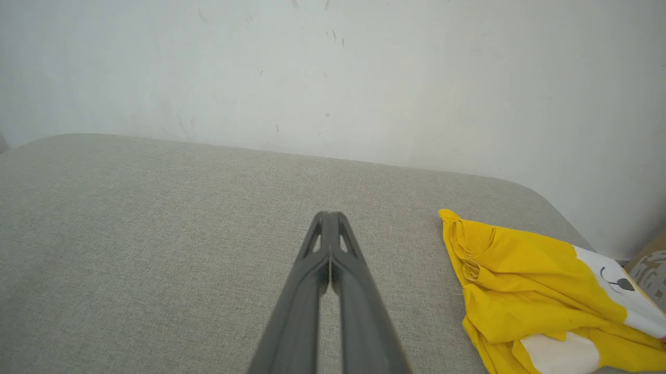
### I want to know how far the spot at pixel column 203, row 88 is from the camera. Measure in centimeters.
61.8 centimeters

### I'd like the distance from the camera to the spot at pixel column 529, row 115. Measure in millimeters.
542 millimeters

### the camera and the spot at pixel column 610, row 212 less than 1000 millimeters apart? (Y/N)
Y

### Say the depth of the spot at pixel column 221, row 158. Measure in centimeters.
46.6 centimeters

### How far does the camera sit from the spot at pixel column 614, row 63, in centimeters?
46.3 centimeters

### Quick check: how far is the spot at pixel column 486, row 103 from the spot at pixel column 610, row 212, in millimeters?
479 millimeters

